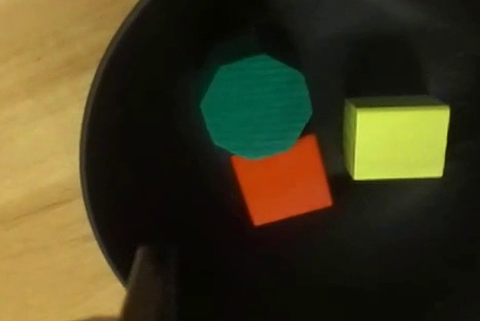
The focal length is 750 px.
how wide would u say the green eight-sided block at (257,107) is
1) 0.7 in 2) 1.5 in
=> 2) 1.5 in
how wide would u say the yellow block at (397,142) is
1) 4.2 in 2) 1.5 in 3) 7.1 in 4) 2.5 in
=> 2) 1.5 in
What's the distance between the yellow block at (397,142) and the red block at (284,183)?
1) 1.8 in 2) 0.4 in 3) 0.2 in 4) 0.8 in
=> 1) 1.8 in
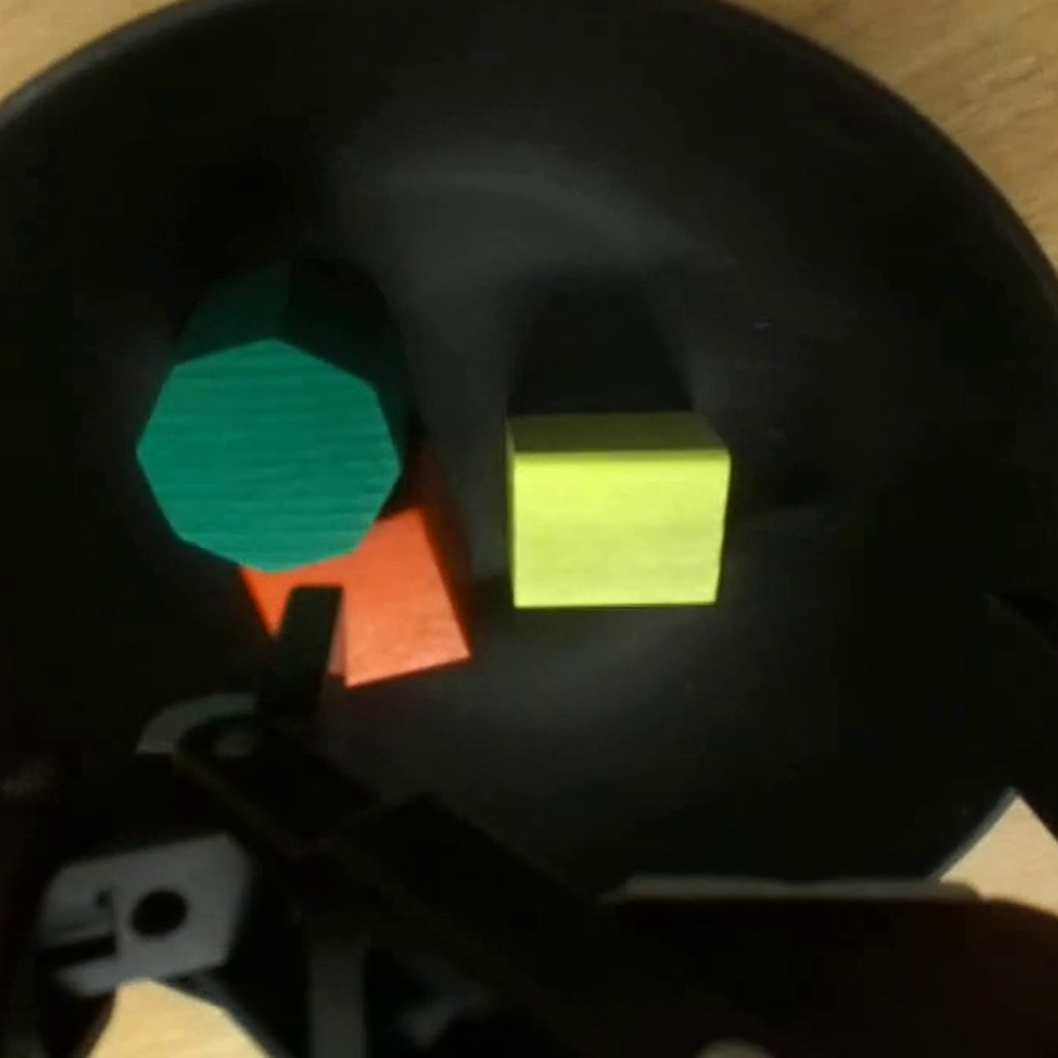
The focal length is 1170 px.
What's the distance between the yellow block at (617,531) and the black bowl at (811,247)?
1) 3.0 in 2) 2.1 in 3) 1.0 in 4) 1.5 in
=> 2) 2.1 in
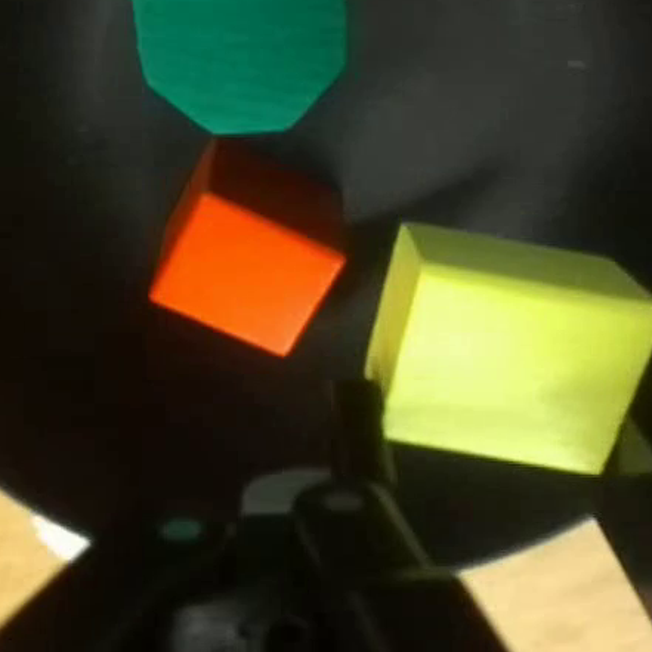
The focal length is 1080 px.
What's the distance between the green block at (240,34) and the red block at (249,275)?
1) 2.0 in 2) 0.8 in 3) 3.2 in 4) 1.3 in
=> 1) 2.0 in
